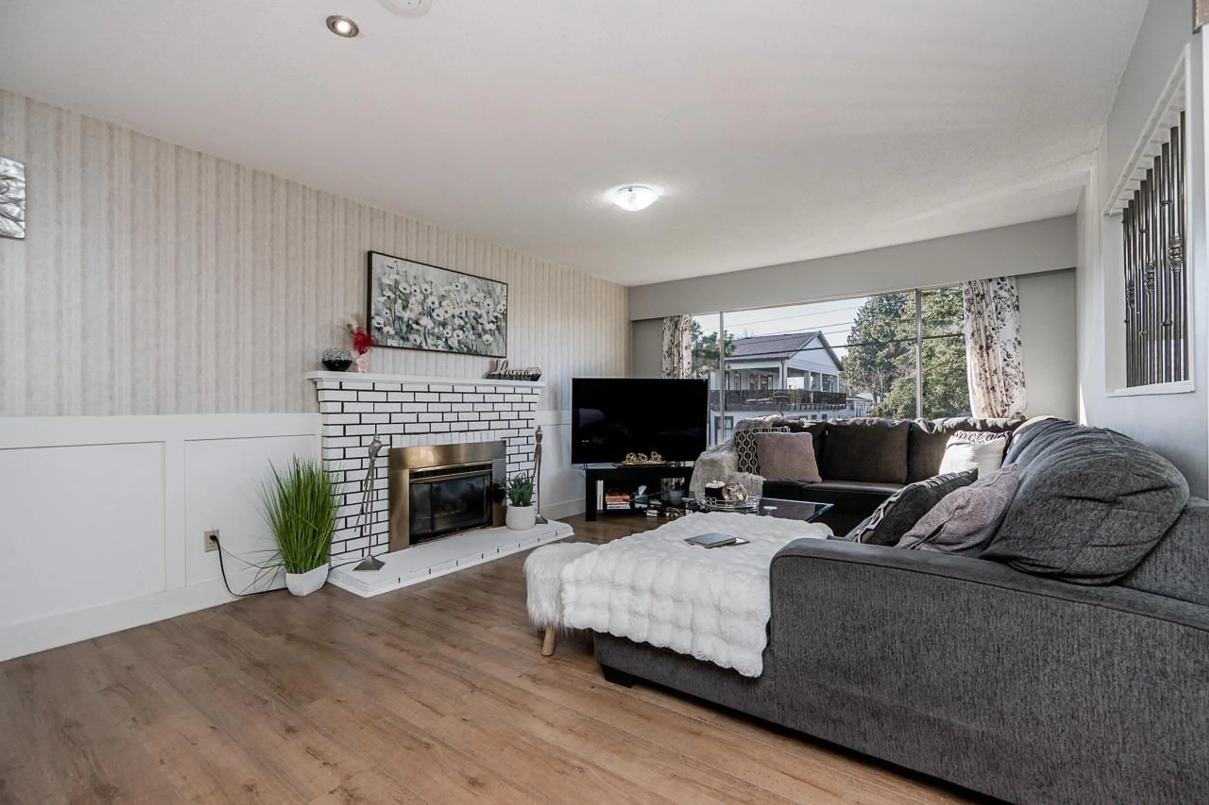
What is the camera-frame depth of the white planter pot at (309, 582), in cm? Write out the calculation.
Edge pixels: (285, 584), (328, 574)
Real size parallel to the image plane ≈ 25.0 cm
Apparent size = √((328 − 285)² + (584 − 574)²) = 44 px
Focal length ≈ 560 px
Depth = focal length × real size ÷ apparent size = 560 × 25.0 ÷ 44 = 318.2 cm
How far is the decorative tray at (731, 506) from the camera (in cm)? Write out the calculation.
Edge pixels: (700, 505), (759, 505)
Real size parallel to the image plane ≈ 34.3 cm
Apparent size = 759 − 700 = 59 px
Depth = focal length × real size ÷ apparent size = 560 × 34.3 ÷ 59 = 325.6 cm
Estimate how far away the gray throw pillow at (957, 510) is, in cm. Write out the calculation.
Edge pixels: (929, 551), (1017, 466)
Real size parallel to the image plane ≈ 36.3 cm
Apparent size = √((1017 − 929)² + (551 − 466)²) = 122 px
Depth = focal length × real size ÷ apparent size = 560 × 36.3 ÷ 122 = 166.6 cm
